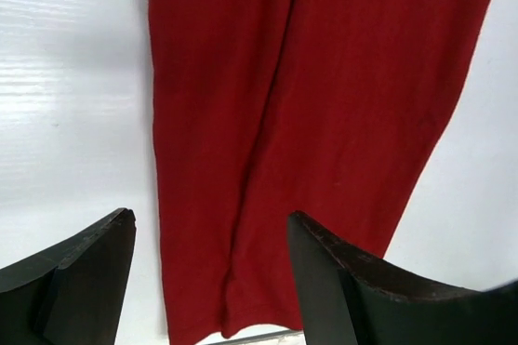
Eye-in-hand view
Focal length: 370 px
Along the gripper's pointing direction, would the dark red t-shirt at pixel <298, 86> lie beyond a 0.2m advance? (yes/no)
no
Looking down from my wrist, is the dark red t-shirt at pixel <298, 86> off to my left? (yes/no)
no
